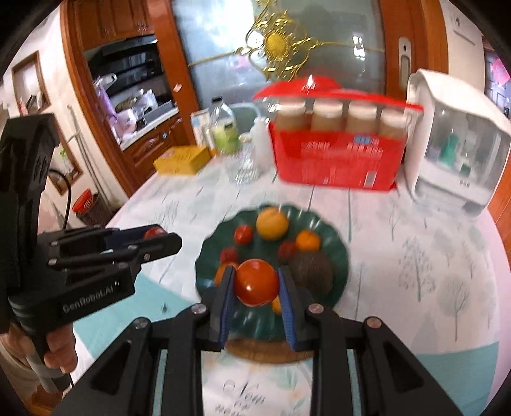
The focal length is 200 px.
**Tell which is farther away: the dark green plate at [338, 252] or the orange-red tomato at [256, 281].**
The dark green plate.

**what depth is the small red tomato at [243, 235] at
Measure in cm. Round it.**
33 cm.

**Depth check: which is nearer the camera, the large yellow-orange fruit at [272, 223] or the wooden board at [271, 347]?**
The wooden board.

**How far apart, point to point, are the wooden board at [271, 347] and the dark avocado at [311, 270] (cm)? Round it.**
11 cm.

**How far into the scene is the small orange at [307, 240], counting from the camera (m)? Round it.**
0.29 m.

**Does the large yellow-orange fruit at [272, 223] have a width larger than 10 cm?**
No.

